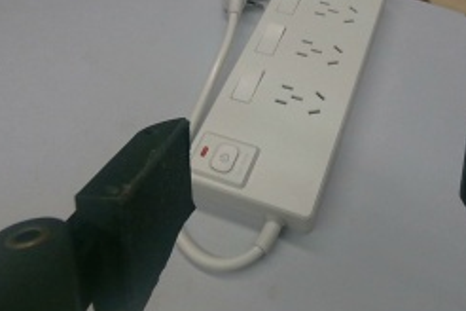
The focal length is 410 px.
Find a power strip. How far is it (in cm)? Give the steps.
Position in the image: (268, 133)
Edge pixels: (230, 75), (348, 113)
Size in the image = sqrt((348 - 230)^2 + (113 - 75)^2) = 124 px
True size: about 8.5 cm
Distance = focal length * true size / size in the image = 410 * 8.5 / 124 = 28.1 cm
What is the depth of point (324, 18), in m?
0.32
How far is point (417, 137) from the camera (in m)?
0.29
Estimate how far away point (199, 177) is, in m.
0.25
